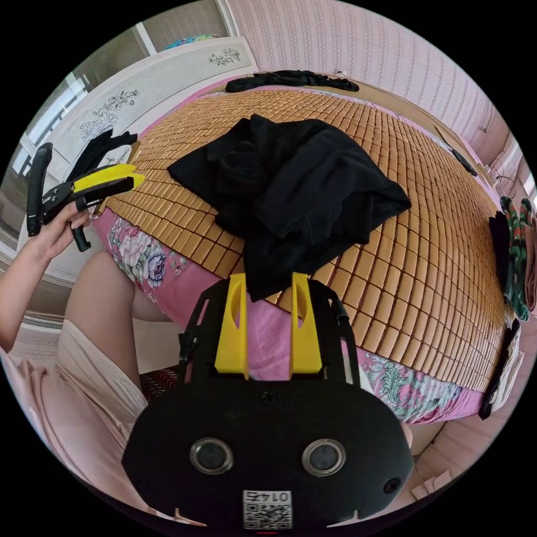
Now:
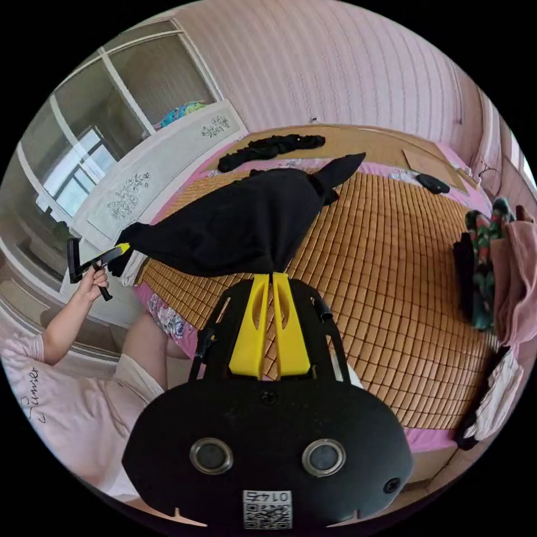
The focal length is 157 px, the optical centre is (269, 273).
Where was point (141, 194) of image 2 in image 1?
[124, 112]
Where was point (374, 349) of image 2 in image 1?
[466, 299]
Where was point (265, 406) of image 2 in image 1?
on the gripper
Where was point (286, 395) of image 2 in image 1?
on the gripper
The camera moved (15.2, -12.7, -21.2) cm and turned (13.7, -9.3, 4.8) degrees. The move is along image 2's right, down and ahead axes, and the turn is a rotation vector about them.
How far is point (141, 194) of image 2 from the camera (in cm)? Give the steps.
Same point in image 1: (124, 112)
Lens distortion: too large to triangulate
Depth ≈ 87.0 cm
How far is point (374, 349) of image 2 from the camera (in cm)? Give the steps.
Same point in image 1: (466, 299)
Lens distortion: too large to triangulate
Depth ≈ 27.8 cm
